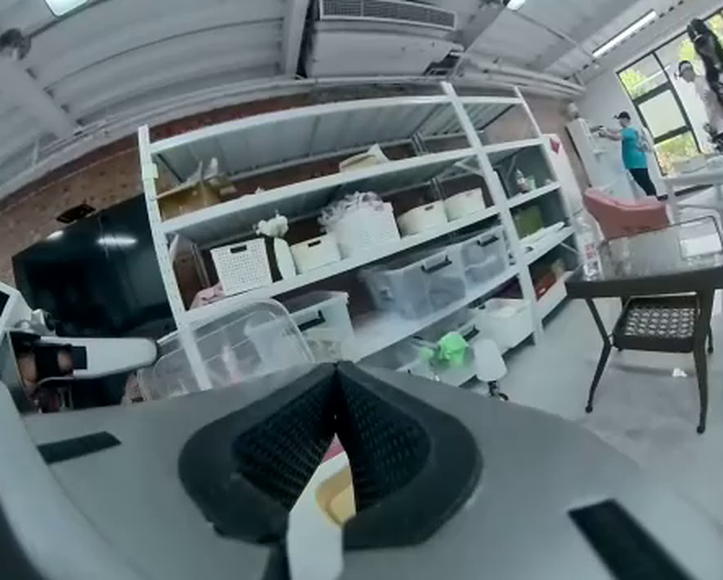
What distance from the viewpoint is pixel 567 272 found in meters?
2.041

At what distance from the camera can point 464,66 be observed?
1931 mm

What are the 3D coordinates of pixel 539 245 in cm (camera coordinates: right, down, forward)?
(140.7, -29.2, 172.2)

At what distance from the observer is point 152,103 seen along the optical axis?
3.684 feet

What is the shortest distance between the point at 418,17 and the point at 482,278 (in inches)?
80.70

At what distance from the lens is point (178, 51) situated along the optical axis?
984mm

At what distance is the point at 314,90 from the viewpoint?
5.489ft

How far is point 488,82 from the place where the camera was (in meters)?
2.220

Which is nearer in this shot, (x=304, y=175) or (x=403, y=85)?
(x=304, y=175)

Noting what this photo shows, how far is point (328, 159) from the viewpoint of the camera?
67.50 inches

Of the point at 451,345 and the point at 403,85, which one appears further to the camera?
the point at 403,85

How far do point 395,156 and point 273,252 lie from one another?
1.446 metres

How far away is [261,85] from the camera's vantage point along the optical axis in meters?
1.400

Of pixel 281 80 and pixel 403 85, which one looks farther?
pixel 403 85

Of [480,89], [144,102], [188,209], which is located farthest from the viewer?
[480,89]

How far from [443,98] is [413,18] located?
768 millimetres

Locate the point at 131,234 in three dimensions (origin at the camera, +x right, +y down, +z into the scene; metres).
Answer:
(-1.201, -0.238, 0.955)

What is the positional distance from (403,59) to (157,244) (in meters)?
2.438

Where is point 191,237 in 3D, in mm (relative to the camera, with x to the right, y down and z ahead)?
(-945, -261, 1166)

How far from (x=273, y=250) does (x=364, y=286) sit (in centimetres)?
76.5

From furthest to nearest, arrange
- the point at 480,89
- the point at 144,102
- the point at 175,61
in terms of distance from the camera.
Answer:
the point at 480,89, the point at 144,102, the point at 175,61

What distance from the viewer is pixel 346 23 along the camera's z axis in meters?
1.154

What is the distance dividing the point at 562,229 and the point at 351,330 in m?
2.177
